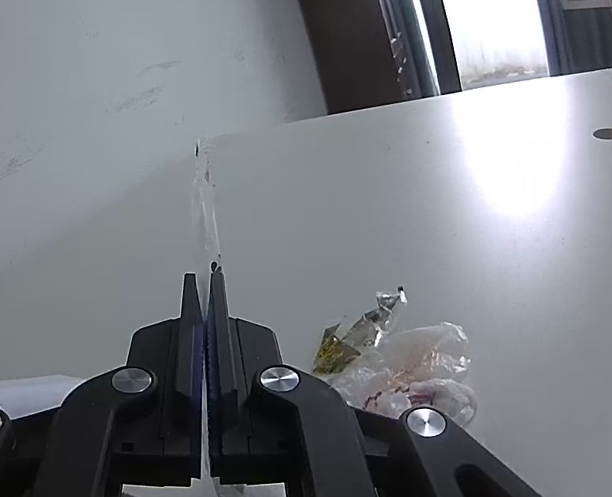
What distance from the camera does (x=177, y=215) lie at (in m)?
0.89

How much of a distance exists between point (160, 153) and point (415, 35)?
2.46m

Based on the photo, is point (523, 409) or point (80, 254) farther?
point (80, 254)

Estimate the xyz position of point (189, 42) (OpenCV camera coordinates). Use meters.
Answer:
(-0.360, -0.659, 1.389)

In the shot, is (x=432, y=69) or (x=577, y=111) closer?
(x=577, y=111)

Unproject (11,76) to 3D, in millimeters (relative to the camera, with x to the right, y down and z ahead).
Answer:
(-595, -343, 787)

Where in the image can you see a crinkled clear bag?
(409, 363)

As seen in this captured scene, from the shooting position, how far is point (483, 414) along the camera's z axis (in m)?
0.33

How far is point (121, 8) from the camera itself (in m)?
1.09

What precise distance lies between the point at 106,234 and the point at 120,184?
0.891 ft

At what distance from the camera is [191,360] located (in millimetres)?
94

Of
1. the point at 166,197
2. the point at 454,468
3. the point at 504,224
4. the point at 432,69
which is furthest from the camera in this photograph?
the point at 432,69

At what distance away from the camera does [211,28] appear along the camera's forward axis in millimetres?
1524

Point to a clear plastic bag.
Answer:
(208, 207)

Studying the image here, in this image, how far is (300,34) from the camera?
2.32m

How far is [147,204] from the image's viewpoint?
0.99 meters

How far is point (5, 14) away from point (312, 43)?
75.69 inches

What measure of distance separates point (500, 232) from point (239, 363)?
51.6 centimetres

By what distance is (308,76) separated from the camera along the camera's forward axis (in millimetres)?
2377
